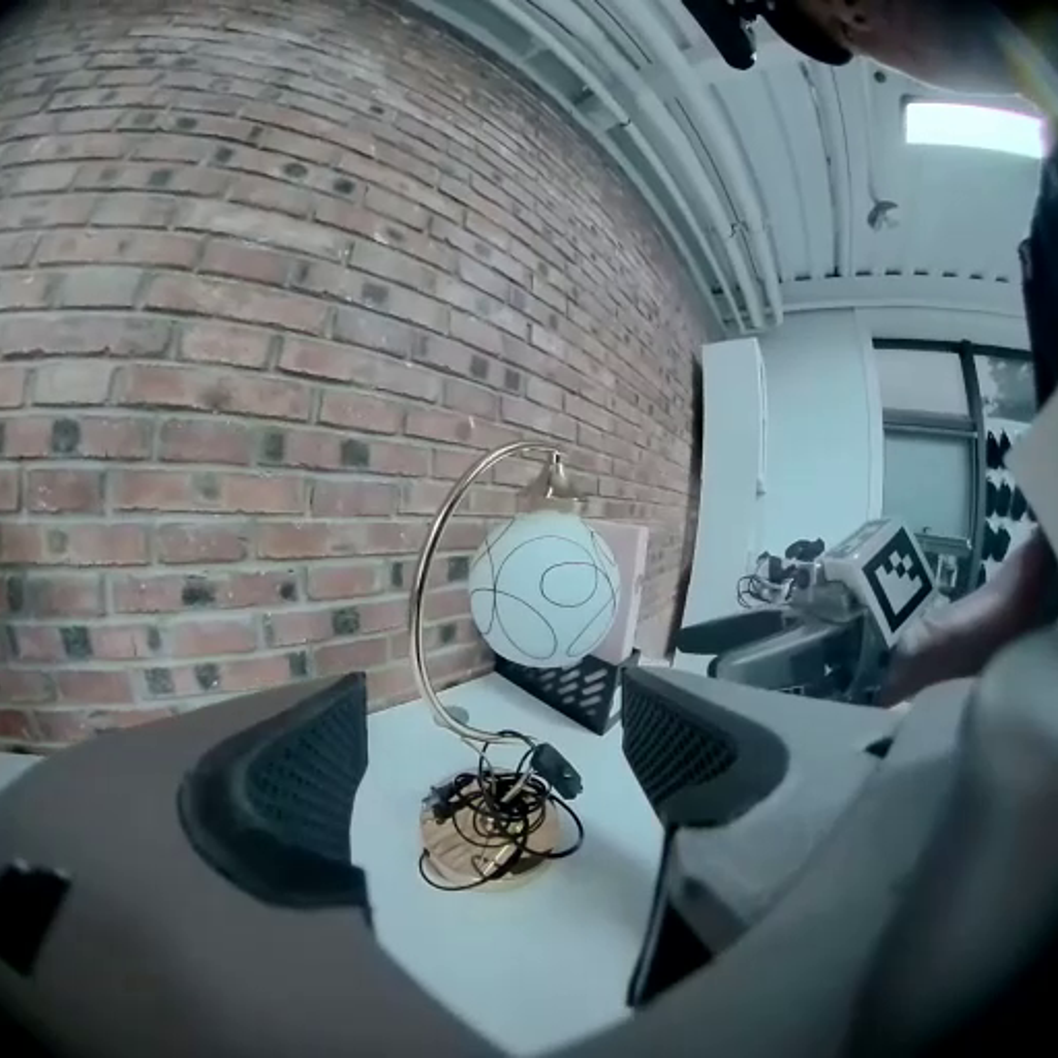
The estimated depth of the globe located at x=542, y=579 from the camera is 21.2 centimetres.
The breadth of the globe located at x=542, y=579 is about 11.4 centimetres.
